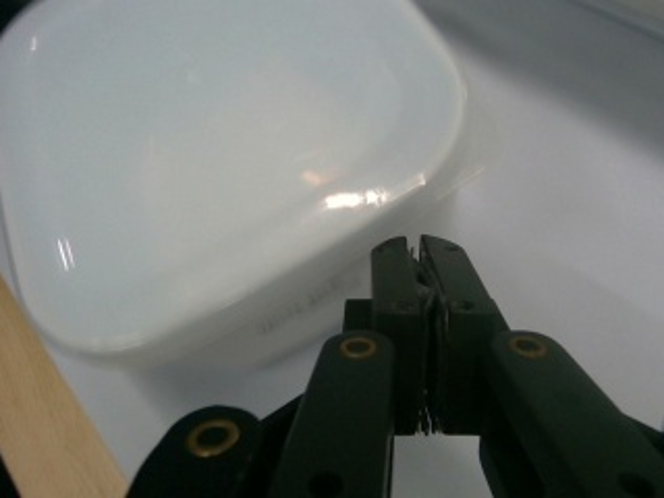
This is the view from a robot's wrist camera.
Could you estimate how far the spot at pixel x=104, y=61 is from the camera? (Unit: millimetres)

163 mm

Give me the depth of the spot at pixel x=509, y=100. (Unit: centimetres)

16.4 cm

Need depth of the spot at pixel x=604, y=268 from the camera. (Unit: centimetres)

13.4 cm

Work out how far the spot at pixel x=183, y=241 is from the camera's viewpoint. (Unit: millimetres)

144 mm

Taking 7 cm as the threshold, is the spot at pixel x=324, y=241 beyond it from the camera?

Yep

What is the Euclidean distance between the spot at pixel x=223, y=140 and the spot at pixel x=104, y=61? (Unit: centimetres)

5.1 cm

